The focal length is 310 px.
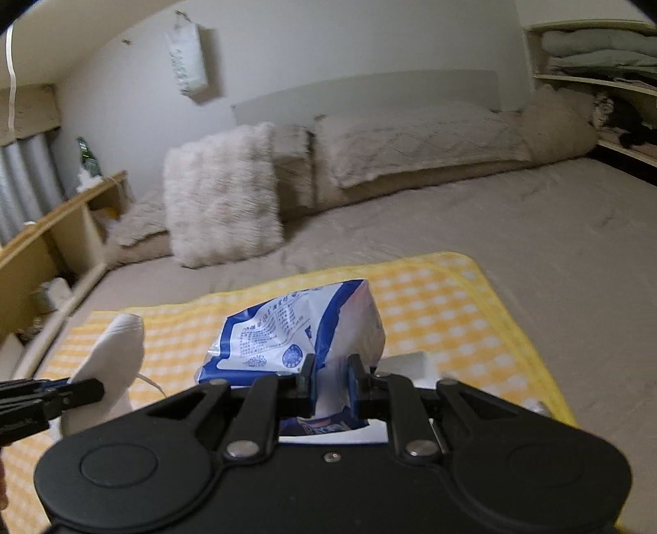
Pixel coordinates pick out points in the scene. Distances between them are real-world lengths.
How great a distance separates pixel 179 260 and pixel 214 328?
1.221 ft

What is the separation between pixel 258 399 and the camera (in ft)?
0.26

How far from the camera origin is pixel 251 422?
6.5cm

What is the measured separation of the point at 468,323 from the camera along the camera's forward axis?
423 mm

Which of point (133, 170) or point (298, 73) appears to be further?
point (133, 170)

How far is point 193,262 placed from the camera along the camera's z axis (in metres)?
0.78

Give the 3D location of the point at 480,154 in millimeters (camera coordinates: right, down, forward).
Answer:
(463, -418, 836)

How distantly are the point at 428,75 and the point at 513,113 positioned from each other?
1.297 ft

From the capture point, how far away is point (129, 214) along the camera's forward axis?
0.87m

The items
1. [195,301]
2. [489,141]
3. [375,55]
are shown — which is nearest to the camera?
[195,301]

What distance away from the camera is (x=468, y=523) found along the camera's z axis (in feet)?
0.11

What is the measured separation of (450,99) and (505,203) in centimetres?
68.0

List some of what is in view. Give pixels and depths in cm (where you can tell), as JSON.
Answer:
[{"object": "green bottle", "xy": [88, 158], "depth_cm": 92.7}, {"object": "mask", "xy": [111, 362]}]

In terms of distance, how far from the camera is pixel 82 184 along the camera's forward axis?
84.7 cm

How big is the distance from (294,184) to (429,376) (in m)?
0.70

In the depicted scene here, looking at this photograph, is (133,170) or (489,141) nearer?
(489,141)

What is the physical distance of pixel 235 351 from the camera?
142 mm

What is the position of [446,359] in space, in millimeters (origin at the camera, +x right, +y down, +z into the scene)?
(147, 99, 381)
